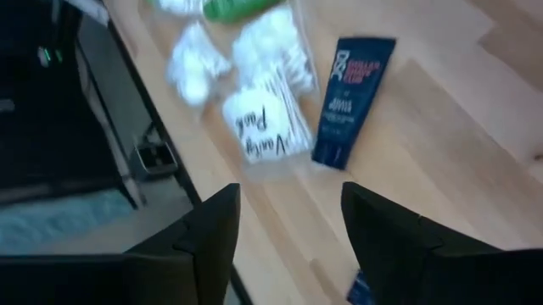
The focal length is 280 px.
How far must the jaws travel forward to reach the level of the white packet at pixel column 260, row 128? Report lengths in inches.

Around 5.6 in.

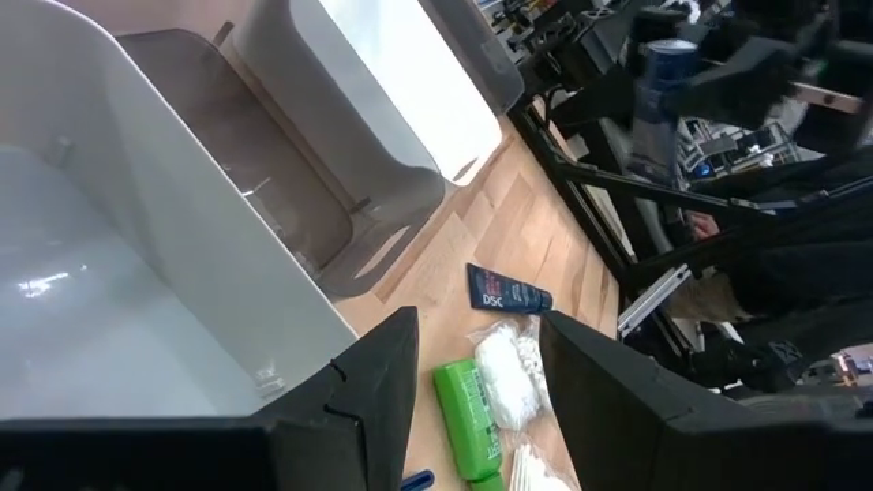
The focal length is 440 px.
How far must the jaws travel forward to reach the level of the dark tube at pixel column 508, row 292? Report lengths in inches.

Around 11.8 in.

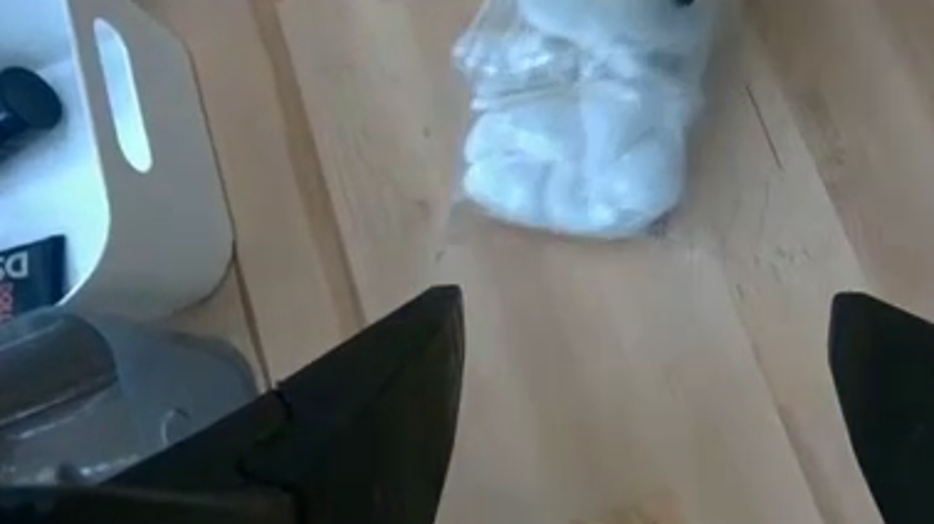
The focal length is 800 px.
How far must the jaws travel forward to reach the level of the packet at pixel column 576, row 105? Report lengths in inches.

Around 7.1 in.

